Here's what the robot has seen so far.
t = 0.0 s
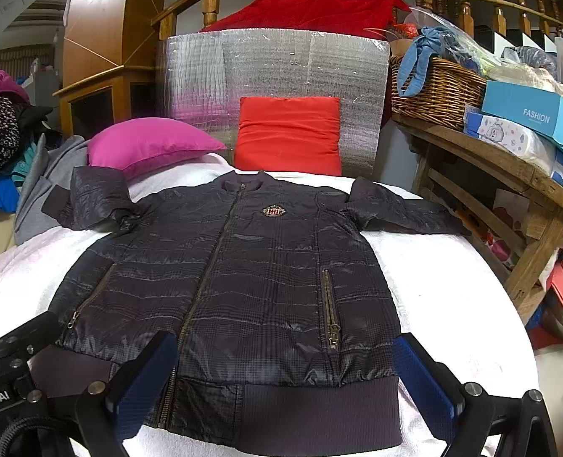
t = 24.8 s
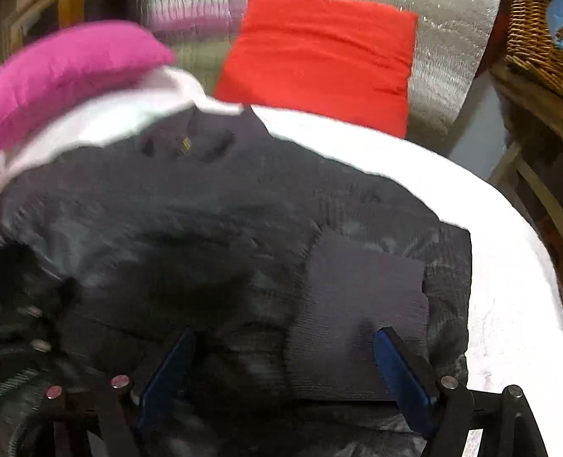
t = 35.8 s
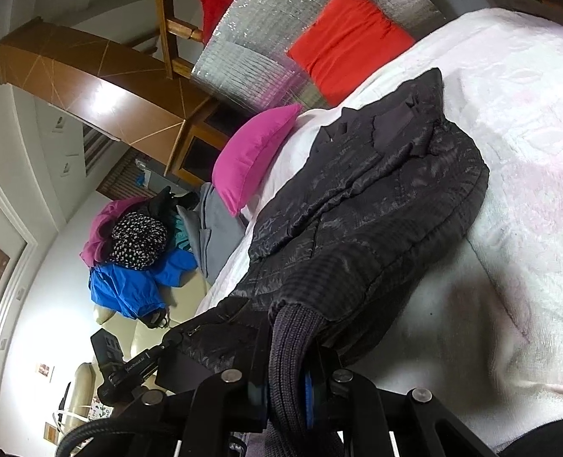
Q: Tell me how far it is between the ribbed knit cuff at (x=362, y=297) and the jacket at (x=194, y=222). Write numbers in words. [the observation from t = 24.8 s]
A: one hundred eight millimetres
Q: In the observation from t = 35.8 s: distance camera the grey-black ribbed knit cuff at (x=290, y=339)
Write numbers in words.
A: eighty-eight millimetres
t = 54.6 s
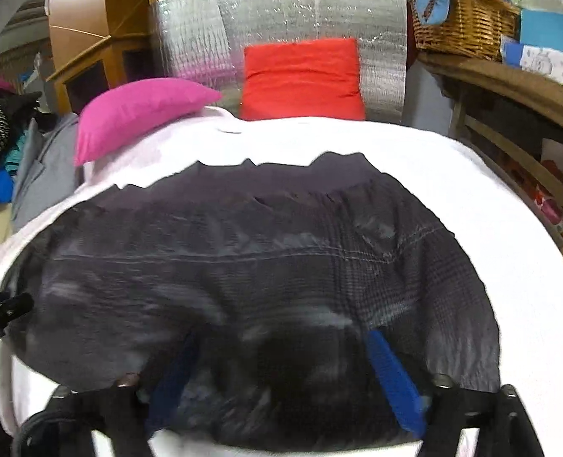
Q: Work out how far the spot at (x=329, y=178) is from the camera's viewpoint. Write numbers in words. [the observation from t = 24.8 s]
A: two hundred thirty-nine millimetres
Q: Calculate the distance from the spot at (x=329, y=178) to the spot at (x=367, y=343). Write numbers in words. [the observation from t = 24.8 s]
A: one hundred sixty millimetres
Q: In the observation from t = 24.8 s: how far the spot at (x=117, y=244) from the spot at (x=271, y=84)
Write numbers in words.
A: four hundred twenty-four millimetres
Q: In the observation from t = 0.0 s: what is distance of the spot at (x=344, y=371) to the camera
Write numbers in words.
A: two hundred twenty-seven millimetres
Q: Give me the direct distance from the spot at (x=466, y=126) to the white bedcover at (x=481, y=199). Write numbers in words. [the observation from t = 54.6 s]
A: seven hundred eighteen millimetres
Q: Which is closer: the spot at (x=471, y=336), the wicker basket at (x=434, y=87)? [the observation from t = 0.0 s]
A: the spot at (x=471, y=336)
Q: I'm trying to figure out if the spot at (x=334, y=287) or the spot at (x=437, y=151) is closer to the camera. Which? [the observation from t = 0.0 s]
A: the spot at (x=334, y=287)
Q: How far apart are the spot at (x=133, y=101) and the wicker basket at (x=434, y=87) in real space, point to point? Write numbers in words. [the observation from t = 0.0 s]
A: one thousand one hundred twenty-eight millimetres
